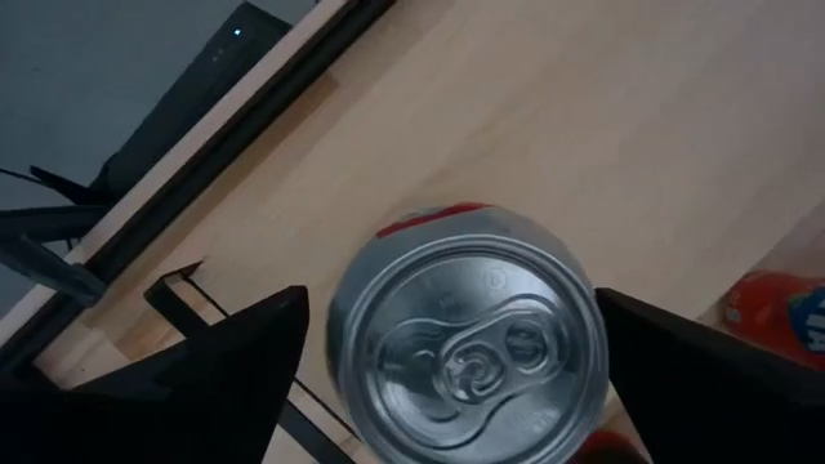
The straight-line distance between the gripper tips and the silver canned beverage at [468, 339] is 18 millimetres.
